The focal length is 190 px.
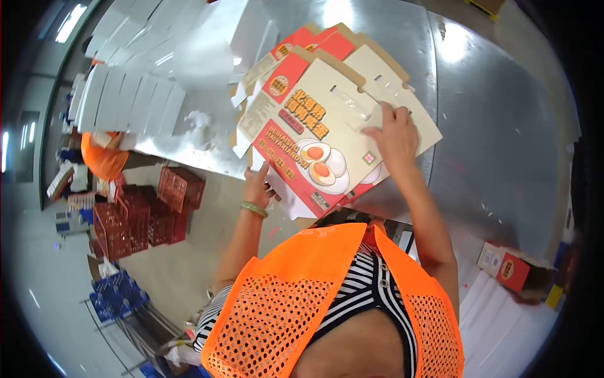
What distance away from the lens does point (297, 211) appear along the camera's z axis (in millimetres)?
503

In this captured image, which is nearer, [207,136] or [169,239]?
[207,136]

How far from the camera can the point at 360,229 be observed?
11.58 inches

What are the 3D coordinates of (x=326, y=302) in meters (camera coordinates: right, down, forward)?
(0.040, 0.128, 0.184)

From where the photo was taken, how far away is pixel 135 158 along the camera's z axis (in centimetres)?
152.0

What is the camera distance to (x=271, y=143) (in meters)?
0.51

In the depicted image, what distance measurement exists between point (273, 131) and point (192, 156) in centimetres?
47.5

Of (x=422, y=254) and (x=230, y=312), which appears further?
(x=422, y=254)

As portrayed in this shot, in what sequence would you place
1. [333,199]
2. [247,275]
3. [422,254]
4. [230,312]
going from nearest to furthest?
[230,312], [247,275], [422,254], [333,199]

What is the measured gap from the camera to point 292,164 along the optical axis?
1.606 feet

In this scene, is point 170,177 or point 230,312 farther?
point 170,177

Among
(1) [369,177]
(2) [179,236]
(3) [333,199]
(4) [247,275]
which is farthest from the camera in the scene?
(2) [179,236]

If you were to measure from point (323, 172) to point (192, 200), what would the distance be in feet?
5.11

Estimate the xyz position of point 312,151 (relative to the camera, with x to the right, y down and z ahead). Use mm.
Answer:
(53, -83, 458)

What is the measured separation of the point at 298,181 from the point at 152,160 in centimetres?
195.7

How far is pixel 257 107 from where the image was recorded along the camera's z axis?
19.92 inches

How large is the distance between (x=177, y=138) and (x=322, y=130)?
722mm

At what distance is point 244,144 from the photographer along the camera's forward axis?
0.55 meters

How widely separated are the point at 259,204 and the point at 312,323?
306 mm

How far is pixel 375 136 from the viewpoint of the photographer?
1.156ft

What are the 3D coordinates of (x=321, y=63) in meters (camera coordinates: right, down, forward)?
(0.075, -0.298, 0.398)

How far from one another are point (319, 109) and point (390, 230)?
983mm

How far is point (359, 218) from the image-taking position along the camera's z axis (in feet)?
3.54
